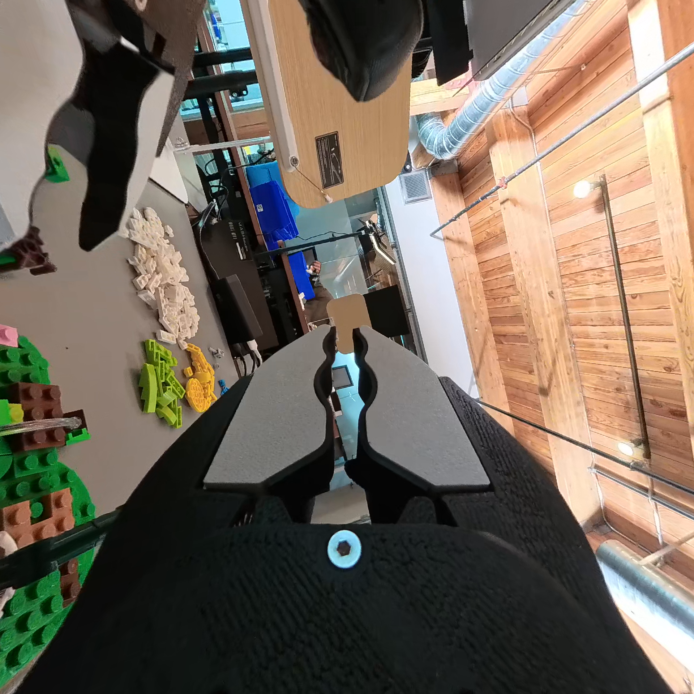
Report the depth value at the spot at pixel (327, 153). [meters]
Around 0.44 meters.
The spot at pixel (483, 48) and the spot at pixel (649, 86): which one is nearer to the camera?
The spot at pixel (483, 48) is closer to the camera.
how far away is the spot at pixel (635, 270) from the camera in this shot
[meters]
It's 2.28 meters away.
